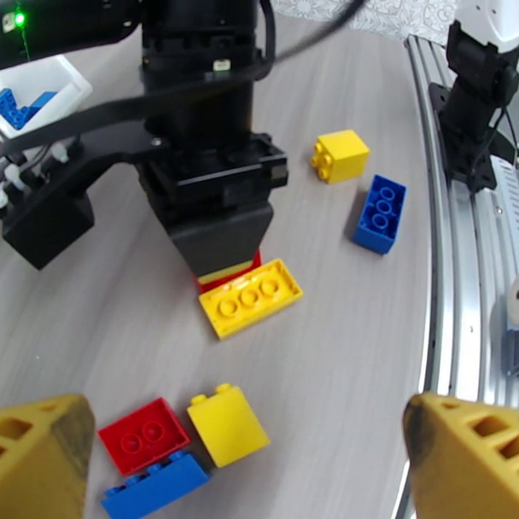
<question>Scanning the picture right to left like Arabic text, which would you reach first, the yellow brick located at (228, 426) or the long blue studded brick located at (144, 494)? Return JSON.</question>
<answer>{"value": "the yellow brick"}</answer>
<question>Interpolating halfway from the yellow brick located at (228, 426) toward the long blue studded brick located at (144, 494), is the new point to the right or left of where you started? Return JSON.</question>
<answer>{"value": "left"}</answer>
